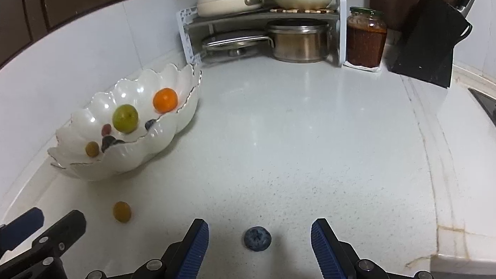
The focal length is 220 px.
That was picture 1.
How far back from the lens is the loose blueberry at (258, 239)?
16.7 centimeters.
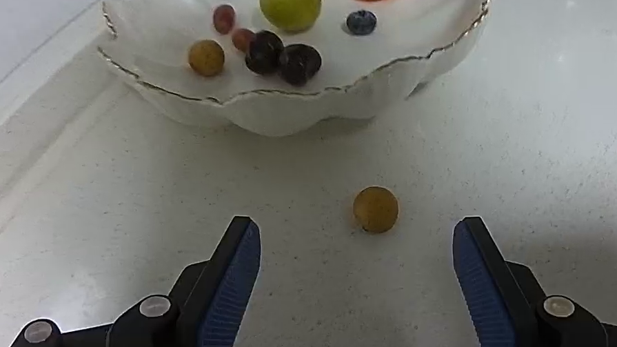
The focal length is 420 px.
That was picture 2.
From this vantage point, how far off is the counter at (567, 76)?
28.0 centimeters.
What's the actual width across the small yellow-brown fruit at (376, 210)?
2.3 centimeters.
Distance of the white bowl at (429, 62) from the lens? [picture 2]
20.8 centimeters.
